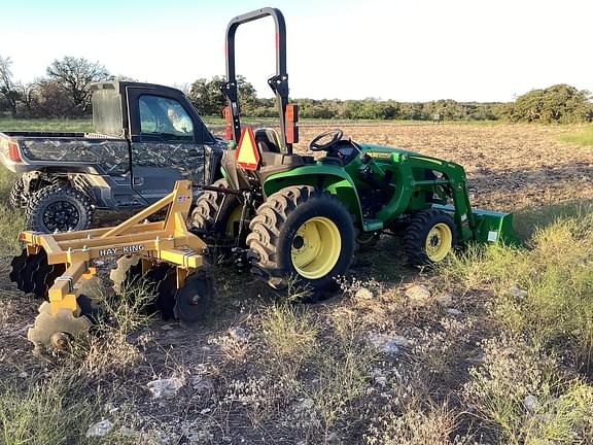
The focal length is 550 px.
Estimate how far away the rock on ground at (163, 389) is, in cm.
316.6
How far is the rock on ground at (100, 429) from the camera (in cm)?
266.2
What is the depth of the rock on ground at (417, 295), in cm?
469.5
